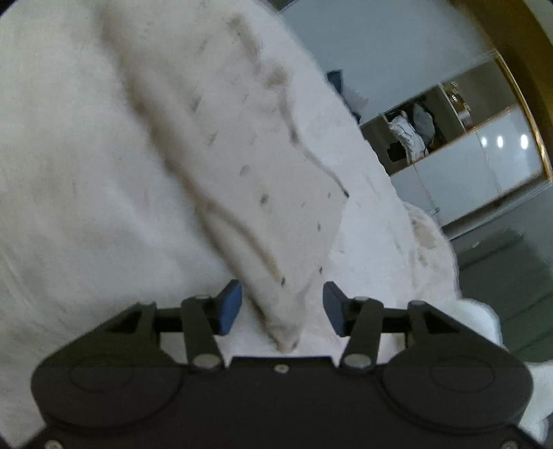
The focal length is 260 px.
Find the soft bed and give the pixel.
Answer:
(69, 173)

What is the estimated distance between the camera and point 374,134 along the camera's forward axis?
1.91 meters

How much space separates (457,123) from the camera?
161.9cm

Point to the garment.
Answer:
(242, 145)

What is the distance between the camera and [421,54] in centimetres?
167.5

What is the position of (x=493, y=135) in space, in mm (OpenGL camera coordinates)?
(1605, 728, -1401)

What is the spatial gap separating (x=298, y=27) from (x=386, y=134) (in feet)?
4.72

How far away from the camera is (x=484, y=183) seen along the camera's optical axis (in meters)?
1.55

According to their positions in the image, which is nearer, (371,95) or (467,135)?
(467,135)

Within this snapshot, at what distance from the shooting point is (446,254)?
89.1 cm

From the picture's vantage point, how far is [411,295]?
53.2cm

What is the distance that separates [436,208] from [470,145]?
57.8 centimetres

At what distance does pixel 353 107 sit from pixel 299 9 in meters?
1.32

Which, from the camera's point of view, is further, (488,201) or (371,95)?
(371,95)

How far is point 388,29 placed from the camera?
1.71m

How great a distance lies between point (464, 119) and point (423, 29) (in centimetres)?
97.4

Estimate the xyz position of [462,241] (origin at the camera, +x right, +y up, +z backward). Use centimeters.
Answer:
(137.5, -8.9, -165.6)

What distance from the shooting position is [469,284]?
110.7 centimetres
